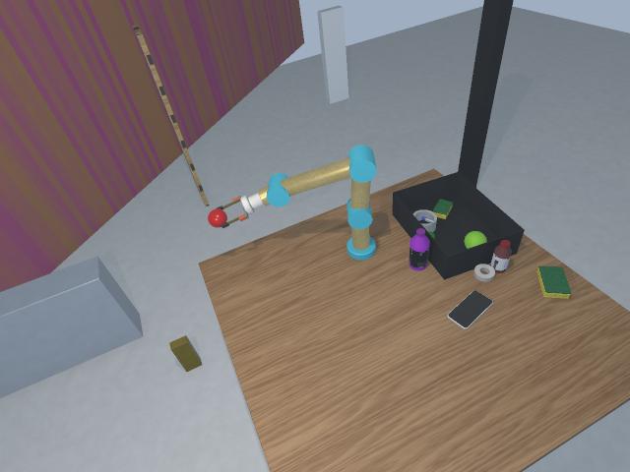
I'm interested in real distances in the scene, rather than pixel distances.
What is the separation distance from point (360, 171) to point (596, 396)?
90.1 centimetres

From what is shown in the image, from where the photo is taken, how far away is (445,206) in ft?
5.358

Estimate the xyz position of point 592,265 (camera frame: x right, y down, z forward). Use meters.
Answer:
(1.642, 0.172, 2.326)

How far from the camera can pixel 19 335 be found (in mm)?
1969

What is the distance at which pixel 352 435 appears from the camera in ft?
3.467

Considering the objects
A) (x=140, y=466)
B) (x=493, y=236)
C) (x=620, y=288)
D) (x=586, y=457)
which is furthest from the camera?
(x=620, y=288)

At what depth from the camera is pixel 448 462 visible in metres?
0.983

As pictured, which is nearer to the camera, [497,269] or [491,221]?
[497,269]

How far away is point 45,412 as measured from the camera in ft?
6.761

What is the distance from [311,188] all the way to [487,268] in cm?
68.4

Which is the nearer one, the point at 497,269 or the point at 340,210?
the point at 497,269

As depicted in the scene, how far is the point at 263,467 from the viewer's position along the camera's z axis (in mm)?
1744

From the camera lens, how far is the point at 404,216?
1.567 metres

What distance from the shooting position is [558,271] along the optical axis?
1326 millimetres

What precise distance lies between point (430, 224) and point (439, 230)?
0.212 feet

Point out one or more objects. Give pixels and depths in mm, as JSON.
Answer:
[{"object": "phone", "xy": [470, 309], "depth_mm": 1287}, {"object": "sponge", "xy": [553, 282], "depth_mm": 1297}, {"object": "bottle", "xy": [418, 251], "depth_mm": 1372}]

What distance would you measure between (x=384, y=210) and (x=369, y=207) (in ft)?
1.089

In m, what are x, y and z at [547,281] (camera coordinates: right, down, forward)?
(0.773, 0.152, 1.302)
